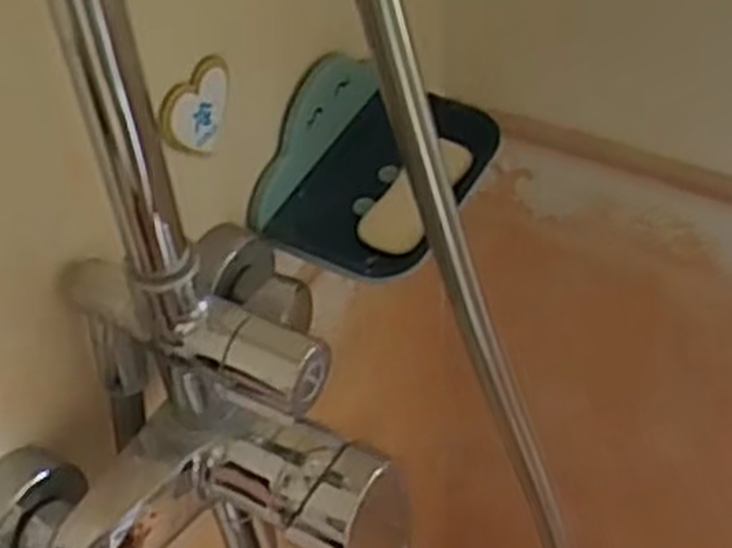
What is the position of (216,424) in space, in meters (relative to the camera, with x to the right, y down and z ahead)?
(-0.063, 0.064, 0.417)

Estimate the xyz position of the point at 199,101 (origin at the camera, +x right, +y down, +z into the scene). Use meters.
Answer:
(-0.073, -0.075, 0.431)

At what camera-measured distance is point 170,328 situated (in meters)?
0.365

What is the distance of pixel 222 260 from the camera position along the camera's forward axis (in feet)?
1.569

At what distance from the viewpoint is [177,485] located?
0.417 meters

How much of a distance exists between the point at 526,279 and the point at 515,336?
71 mm

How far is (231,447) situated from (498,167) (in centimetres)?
37.0

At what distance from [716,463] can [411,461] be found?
0.980ft

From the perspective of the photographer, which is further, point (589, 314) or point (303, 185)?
point (589, 314)

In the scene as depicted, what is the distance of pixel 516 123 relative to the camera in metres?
0.681

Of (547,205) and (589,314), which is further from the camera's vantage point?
(589,314)

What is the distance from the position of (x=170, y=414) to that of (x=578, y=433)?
0.547m

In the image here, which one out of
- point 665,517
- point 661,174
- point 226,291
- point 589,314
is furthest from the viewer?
point 665,517

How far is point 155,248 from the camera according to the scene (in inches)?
13.72

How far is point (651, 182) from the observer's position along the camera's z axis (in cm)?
65.3

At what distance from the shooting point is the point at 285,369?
13.97 inches

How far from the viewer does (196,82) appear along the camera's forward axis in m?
0.427

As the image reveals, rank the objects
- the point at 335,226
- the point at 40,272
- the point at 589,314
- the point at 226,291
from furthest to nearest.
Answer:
the point at 589,314 → the point at 335,226 → the point at 226,291 → the point at 40,272

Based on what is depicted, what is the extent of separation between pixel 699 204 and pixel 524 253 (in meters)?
0.151

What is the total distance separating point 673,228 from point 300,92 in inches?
11.80

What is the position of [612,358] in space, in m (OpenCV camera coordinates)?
(0.195, 0.067, 0.793)

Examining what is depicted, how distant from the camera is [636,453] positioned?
84.5 cm

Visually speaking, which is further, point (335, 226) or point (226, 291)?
point (335, 226)
